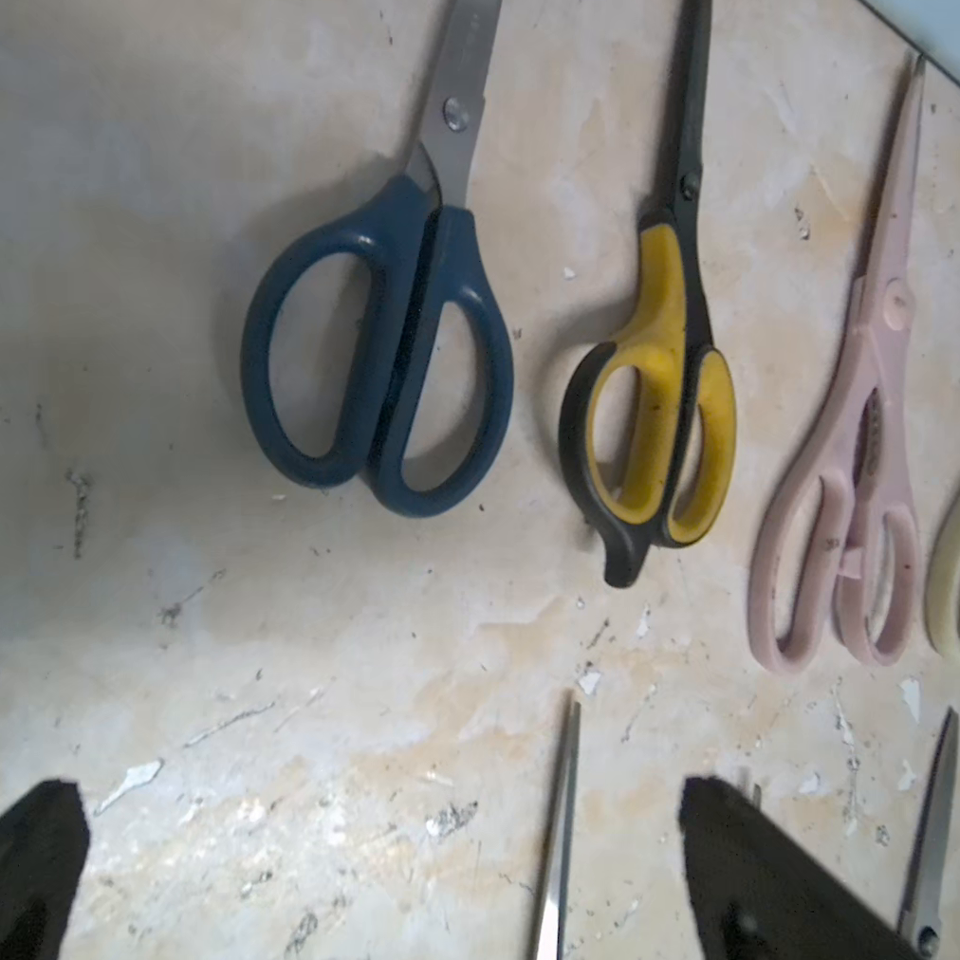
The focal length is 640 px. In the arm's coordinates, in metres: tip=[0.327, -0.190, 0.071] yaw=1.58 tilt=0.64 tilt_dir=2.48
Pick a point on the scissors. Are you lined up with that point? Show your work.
Scissors: pixel (414, 243)
Where the gripper would land if it went straight down: (297, 686)
Gap right in the picture ≈ 0.023 m
Gap up in the picture ≈ 0.095 m
Picture right, in the arm's axes = (cos(yaw), sin(yaw)) = (cos(1.58), sin(1.58)) = (-0.009, 1.000)
Picture up, in the arm's axes = (-sin(yaw), cos(yaw)) = (-1.000, -0.009)
Move = gap right × picture right + gap up × picture up = 0.023 × (-0.009, 1.000) + 0.095 × (-1.000, -0.009) = (-0.095, 0.022) m
Target = tip + move = (0.327, -0.190) + (-0.095, 0.022) = (0.232, -0.168) m
Length of the move = √((-0.095)² + 0.022²) = 0.098 m
Lined up (within 0.02 m)? 0.098 ≥ 0.02, so no
